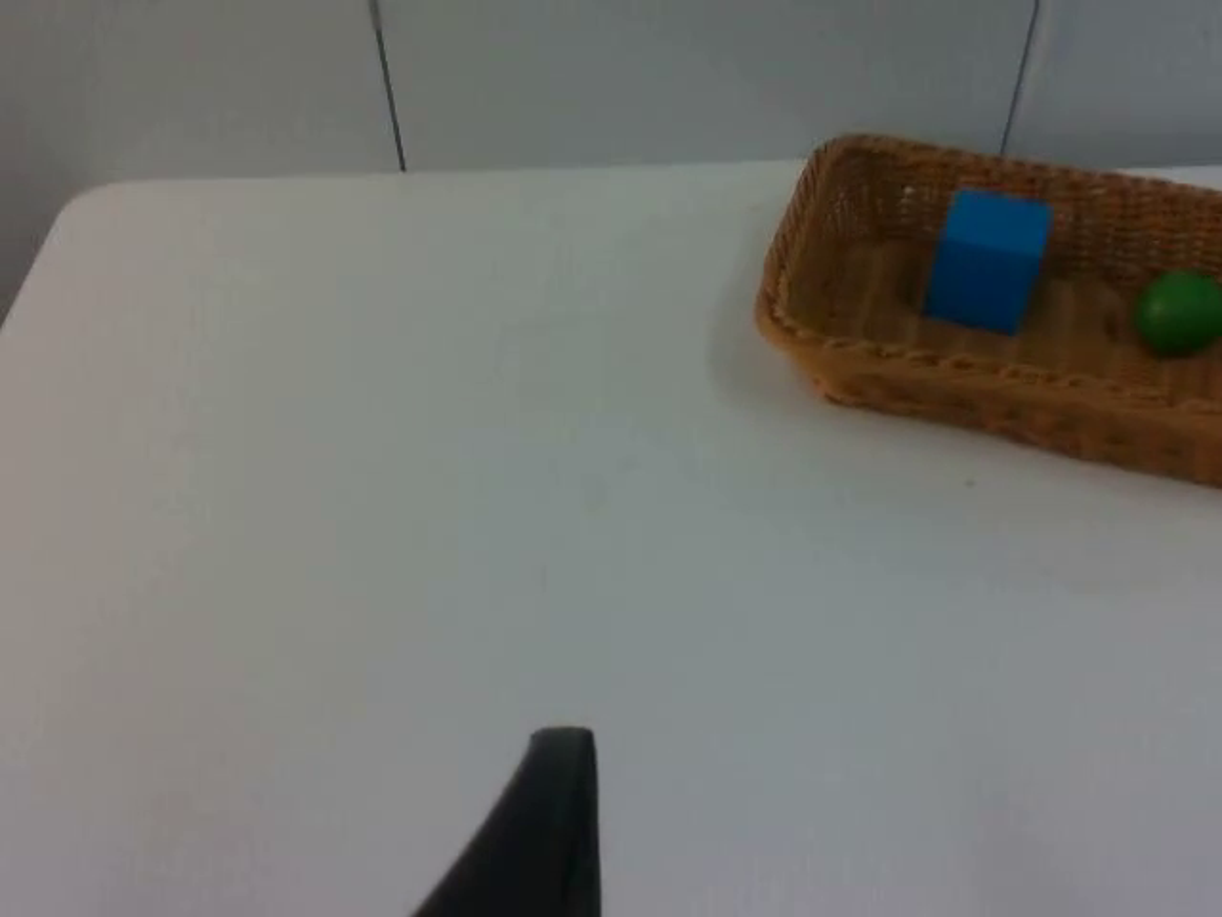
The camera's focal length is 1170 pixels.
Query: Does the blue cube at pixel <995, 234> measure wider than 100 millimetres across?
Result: no
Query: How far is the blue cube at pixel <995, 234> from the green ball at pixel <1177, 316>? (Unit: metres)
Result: 0.097 metres
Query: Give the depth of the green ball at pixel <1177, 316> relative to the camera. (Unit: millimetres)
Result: 586 millimetres
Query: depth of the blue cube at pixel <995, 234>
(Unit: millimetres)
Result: 594 millimetres
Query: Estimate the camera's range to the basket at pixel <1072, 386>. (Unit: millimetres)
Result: 526 millimetres
